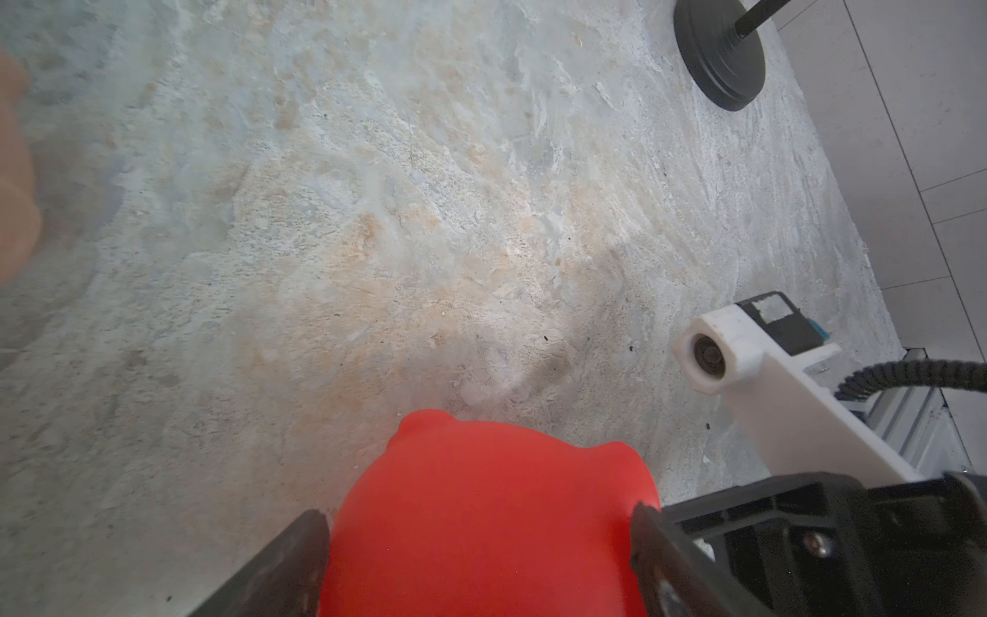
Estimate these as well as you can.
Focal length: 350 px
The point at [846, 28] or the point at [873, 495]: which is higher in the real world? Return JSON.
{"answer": "point at [873, 495]"}

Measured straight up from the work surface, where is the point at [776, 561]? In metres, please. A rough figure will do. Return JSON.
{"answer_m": 0.10}

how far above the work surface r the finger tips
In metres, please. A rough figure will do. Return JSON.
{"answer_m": 0.07}

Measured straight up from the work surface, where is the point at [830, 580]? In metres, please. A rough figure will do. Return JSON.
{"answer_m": 0.11}

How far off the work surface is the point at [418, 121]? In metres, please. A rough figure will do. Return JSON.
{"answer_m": 0.00}

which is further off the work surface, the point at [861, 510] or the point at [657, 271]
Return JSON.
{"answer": "point at [861, 510]"}

